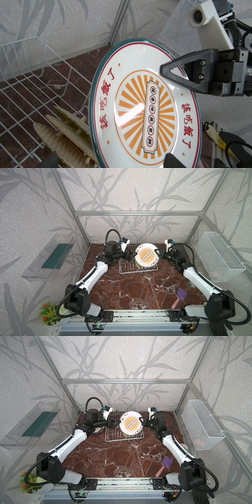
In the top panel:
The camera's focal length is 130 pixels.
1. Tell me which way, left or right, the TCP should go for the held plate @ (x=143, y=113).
Right, I think.
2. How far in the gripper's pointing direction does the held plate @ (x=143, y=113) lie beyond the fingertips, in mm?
Something like 84 mm.
